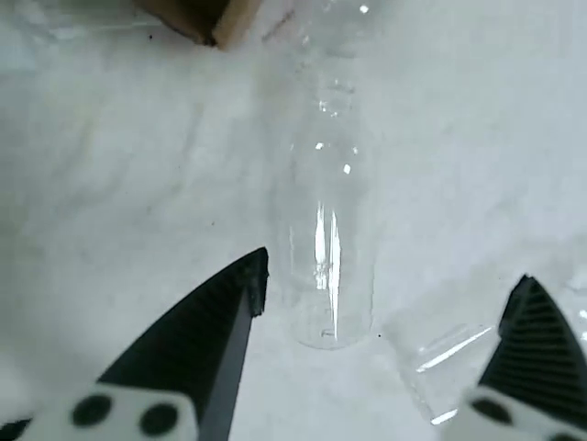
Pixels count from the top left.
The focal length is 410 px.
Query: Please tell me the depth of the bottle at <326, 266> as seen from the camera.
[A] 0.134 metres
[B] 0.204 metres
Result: [B] 0.204 metres
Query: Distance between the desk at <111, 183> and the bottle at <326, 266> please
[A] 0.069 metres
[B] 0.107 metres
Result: [B] 0.107 metres
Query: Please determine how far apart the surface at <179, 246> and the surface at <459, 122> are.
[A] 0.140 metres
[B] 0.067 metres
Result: [A] 0.140 metres
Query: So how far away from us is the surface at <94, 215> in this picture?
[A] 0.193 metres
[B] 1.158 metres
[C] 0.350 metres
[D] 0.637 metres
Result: [A] 0.193 metres
